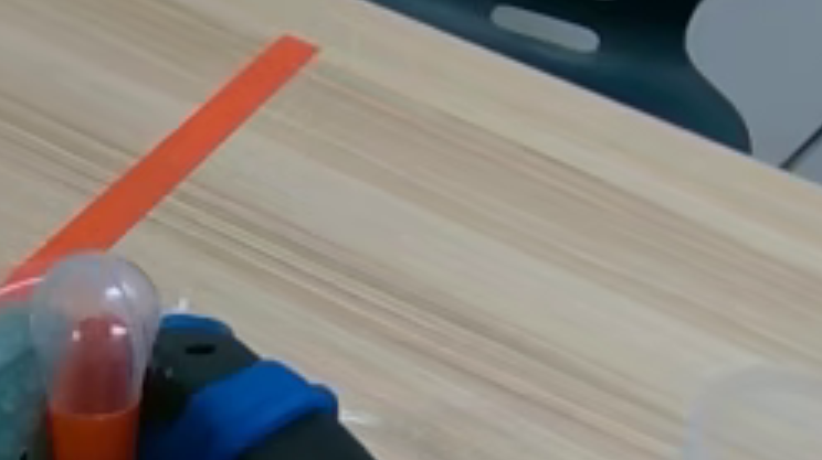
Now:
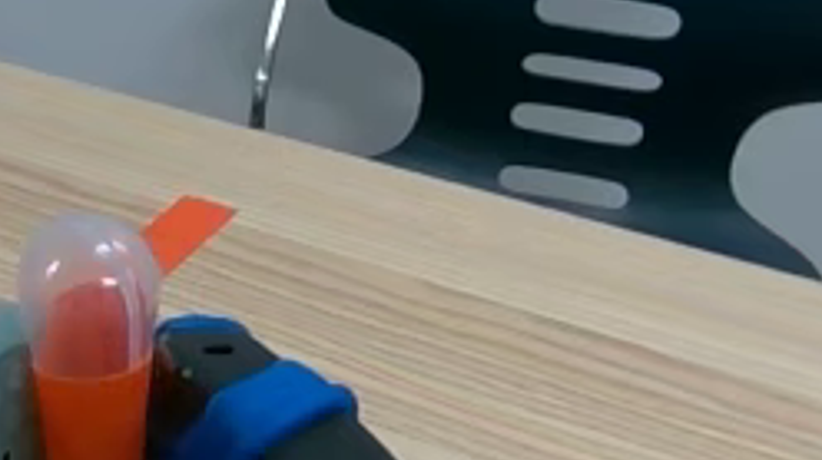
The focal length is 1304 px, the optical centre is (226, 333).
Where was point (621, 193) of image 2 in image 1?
[593, 39]
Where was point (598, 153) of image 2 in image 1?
[578, 3]
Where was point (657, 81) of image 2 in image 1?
out of view
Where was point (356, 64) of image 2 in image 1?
out of view
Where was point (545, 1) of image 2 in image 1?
out of view
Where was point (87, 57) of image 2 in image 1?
out of view
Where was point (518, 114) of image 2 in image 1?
out of view
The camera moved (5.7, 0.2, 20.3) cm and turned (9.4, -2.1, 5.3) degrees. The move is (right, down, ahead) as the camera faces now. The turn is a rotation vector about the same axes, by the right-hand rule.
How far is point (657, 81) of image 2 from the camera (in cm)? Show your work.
Same point in image 1: out of view, so can't triangulate
Depth by eye: about 100.5 cm
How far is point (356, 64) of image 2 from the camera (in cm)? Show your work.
Same point in image 1: out of view, so can't triangulate
Depth by eye: about 111.8 cm
